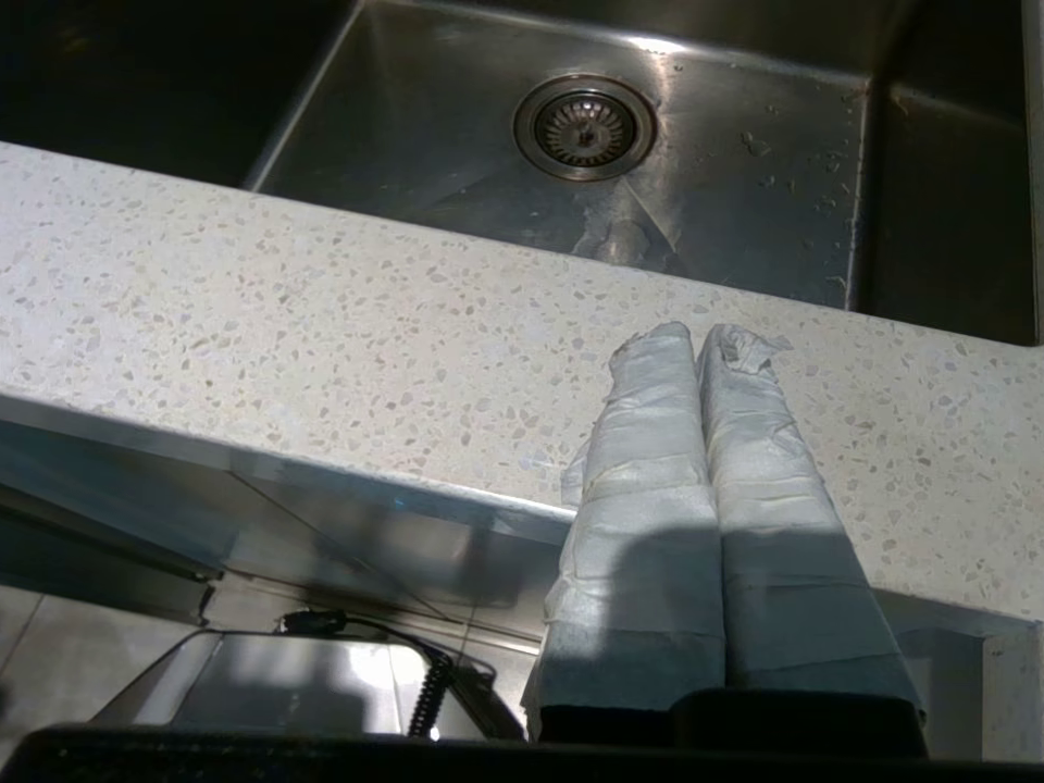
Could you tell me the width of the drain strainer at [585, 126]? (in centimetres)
approximately 11.5 centimetres

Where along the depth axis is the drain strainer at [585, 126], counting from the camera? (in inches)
approximately 22.8 inches

